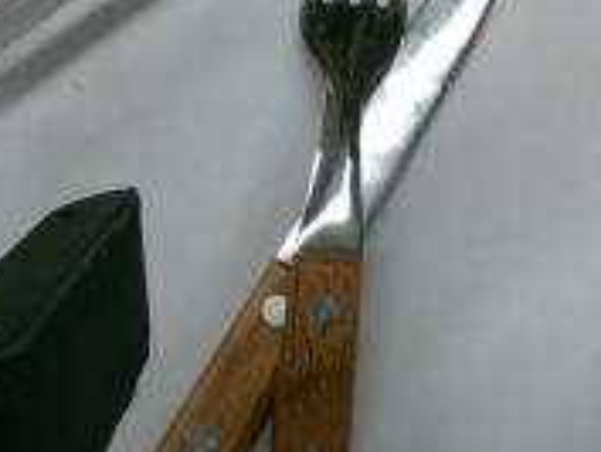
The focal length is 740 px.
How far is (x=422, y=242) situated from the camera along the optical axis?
15.7 centimetres

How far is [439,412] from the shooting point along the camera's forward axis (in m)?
0.148

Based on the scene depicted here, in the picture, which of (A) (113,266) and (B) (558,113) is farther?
(B) (558,113)

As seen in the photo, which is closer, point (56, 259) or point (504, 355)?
point (56, 259)

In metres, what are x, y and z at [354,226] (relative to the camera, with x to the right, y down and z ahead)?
(0.012, 0.000, 0.154)

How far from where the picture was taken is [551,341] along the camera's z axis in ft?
0.495

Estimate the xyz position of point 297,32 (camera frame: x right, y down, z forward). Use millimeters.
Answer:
(-1, -45, 170)

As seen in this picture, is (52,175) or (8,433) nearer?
(8,433)

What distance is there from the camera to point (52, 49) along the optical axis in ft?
0.559

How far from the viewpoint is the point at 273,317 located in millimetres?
146

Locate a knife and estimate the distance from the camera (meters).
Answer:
(453, 28), 0.168 meters

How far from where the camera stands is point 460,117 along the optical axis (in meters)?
0.163

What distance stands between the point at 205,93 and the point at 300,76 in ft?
0.072

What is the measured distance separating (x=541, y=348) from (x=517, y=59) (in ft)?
0.215

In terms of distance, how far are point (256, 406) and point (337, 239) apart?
36 millimetres

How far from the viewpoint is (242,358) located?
14.5cm

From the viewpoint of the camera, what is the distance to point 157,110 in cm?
16.6

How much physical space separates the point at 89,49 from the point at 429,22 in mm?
79

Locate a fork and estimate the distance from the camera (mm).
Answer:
[354,28], 167 mm
